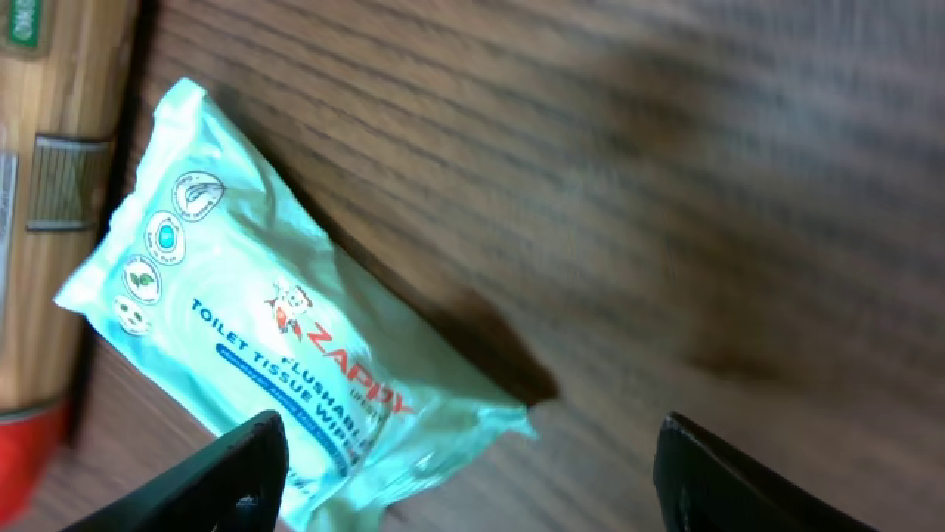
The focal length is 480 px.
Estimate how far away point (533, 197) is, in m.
0.117
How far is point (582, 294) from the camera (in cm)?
11.8
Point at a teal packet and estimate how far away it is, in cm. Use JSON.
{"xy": [241, 311], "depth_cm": 12.0}
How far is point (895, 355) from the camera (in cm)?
9.8
